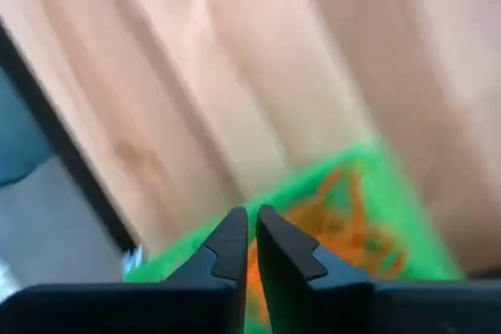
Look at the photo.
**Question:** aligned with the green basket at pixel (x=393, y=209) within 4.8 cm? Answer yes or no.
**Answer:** no

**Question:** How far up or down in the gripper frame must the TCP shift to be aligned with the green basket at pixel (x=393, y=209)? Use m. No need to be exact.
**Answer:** down 0.03

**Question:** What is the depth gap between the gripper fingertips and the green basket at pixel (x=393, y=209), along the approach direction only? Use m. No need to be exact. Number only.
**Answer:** 0.06

